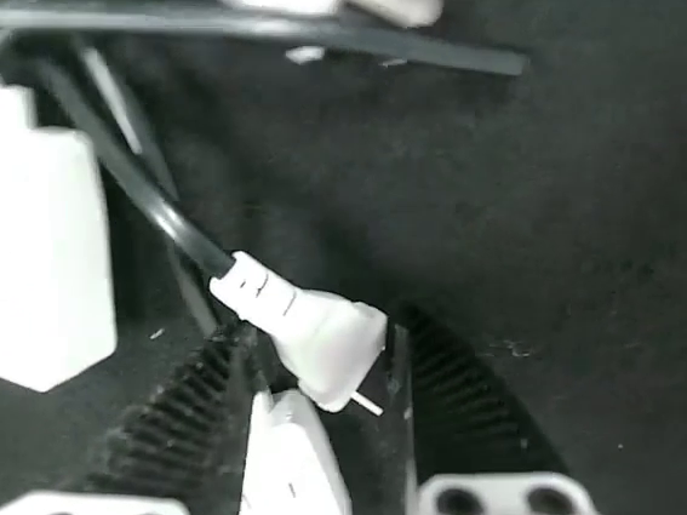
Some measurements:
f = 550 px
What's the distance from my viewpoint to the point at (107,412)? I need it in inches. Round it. 6 in
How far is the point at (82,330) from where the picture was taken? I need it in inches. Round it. 4 in
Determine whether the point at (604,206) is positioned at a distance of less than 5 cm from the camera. No
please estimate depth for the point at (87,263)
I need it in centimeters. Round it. 11 cm
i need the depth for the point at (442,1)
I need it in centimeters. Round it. 10 cm
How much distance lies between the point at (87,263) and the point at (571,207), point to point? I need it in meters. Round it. 0.10 m
